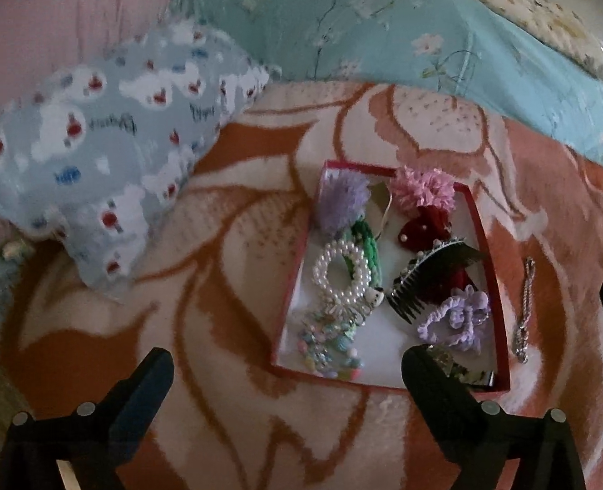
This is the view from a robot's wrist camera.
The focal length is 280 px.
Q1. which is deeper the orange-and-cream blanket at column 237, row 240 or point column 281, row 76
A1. point column 281, row 76

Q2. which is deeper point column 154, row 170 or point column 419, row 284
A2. point column 154, row 170

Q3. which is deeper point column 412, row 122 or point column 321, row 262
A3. point column 412, row 122

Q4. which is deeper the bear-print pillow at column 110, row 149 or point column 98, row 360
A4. bear-print pillow at column 110, row 149

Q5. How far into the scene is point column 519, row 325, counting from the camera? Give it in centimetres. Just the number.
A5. 23.8

